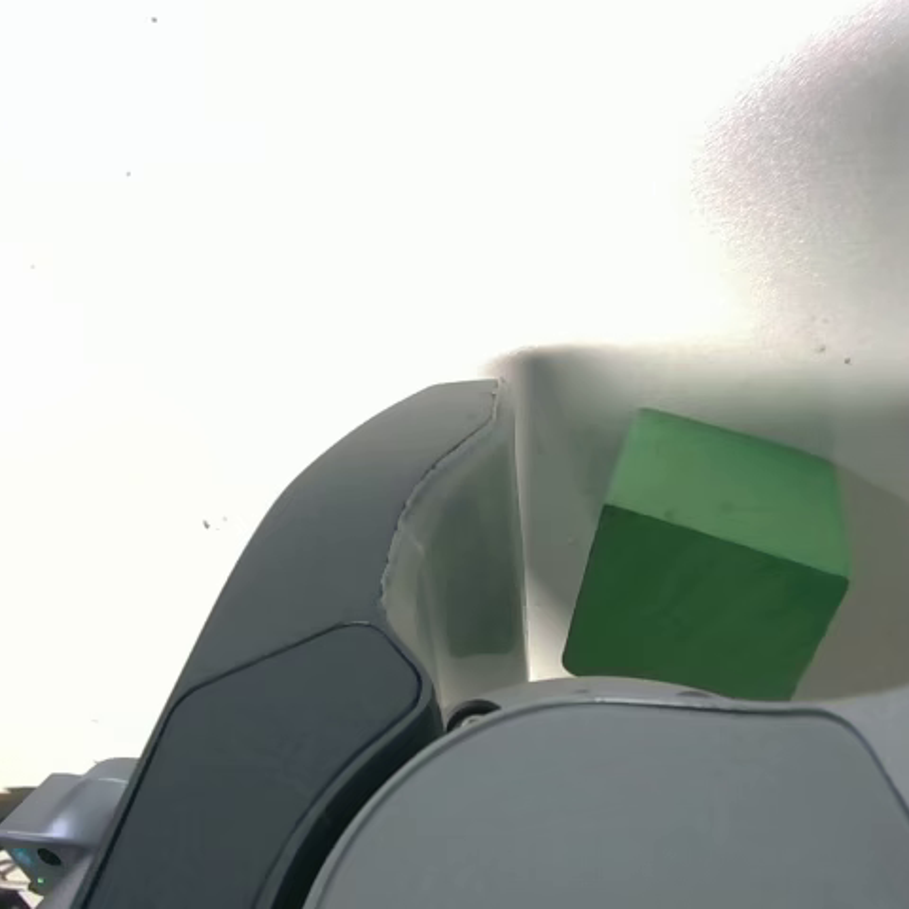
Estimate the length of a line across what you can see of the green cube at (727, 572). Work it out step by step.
Actual span ≈ 4.0 cm
Opposite edges: (594, 535), (839, 603)
Apparent span = √((839 - 594)² + (603 - 535)²) = 254 px
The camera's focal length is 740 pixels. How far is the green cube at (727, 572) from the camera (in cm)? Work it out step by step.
Distance = focal length · actual span / apparent span = 740 · 4.0 / 254 = 11.7 cm
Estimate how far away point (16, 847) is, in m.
0.29
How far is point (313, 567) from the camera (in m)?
0.08
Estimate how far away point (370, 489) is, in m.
0.09
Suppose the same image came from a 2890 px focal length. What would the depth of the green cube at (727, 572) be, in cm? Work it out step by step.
Distance = focal length · actual span / apparent span = 2890 · 4.0 / 254 = 45.5 cm
